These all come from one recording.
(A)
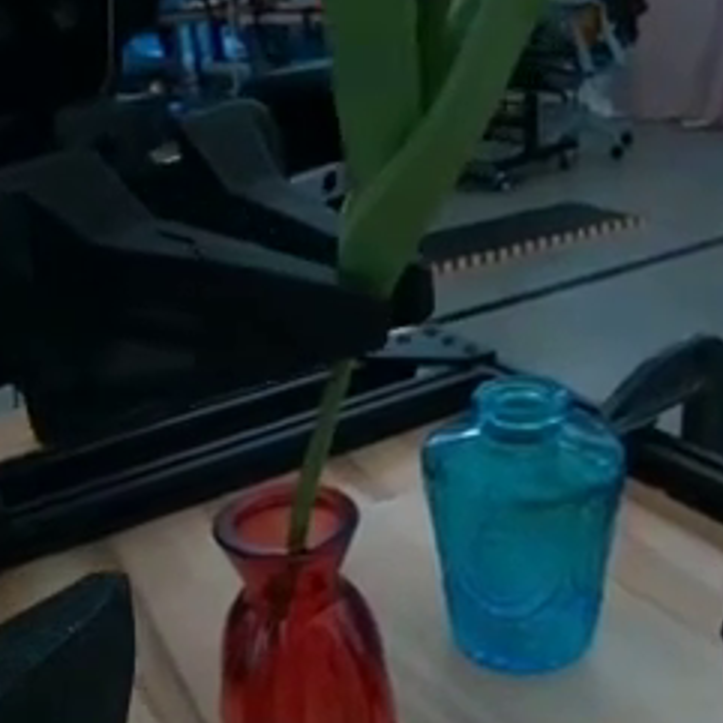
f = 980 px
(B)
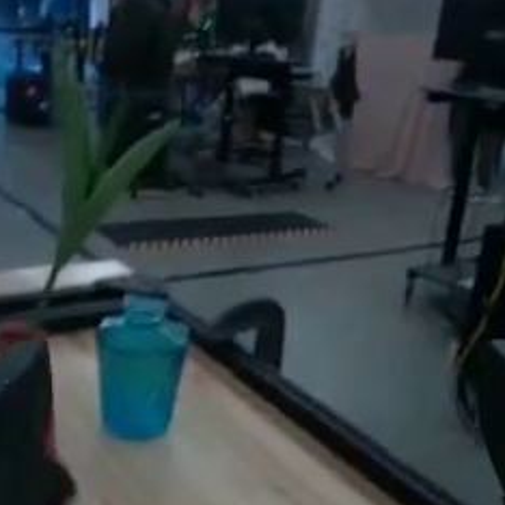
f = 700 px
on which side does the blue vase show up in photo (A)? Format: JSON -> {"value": "right"}
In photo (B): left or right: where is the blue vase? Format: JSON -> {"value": "left"}
